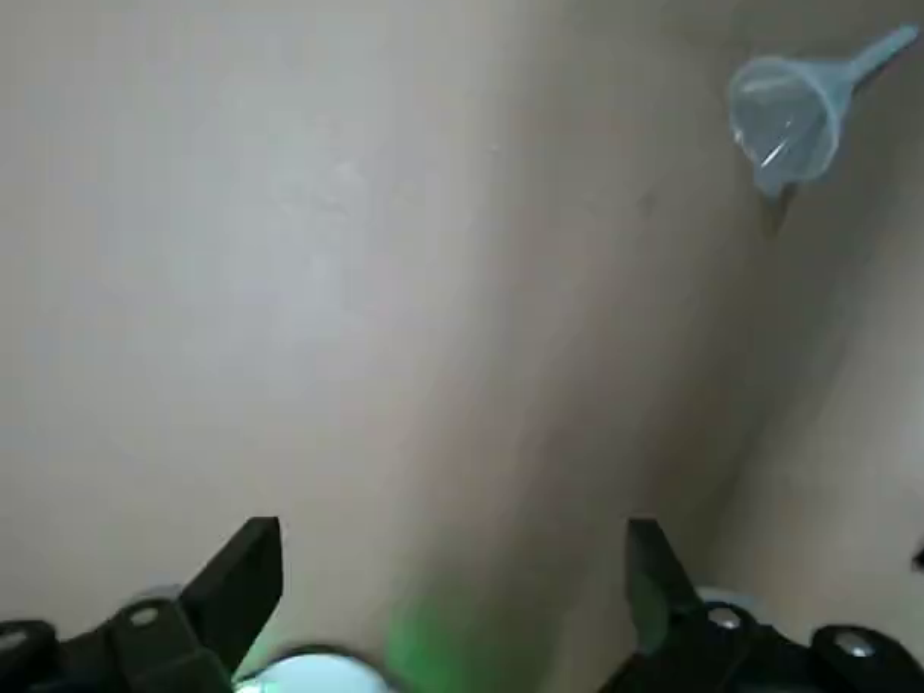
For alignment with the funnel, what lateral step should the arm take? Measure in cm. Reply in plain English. The sideways correction needed to align the end effector with the funnel is 22.5 cm right.
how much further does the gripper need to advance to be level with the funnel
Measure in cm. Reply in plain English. The forward offset of the funnel from the gripper's fingertips along the approach axis is 30.8 cm.
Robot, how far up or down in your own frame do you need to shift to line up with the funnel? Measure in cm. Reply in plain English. The gripper's vertical error to the funnel, expressed in its own frame, is 18.6 cm up.
